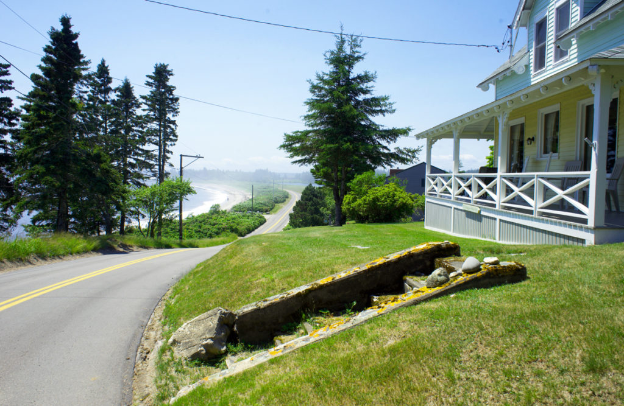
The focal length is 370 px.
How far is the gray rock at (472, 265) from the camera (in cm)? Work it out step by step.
Endpoints: (461, 265), (481, 265)
Real span ≈ 25.7 cm
Span in pixels = 481 − 461 = 20 px
Depth = focal length × real span ÷ span in pixels = 370 × 25.7 ÷ 20 = 475.4 cm
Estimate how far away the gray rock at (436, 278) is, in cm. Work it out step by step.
Endpoints: (425, 284), (448, 273)
Real span ≈ 34.9 cm
Span in pixels = √((448 − 425)² + (284 − 273)²) = 25 px
Depth = focal length × real span ÷ span in pixels = 370 × 34.9 ÷ 25 = 516.5 cm
